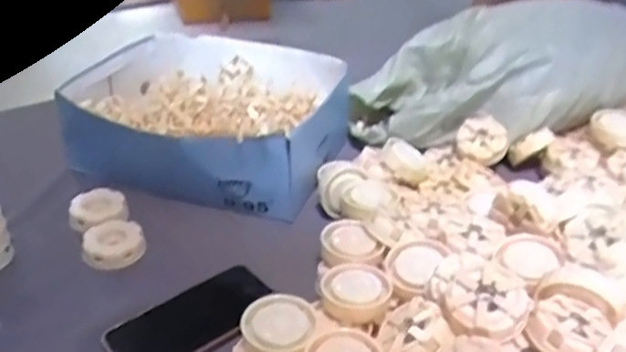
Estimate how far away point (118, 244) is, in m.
0.691
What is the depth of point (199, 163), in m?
0.798
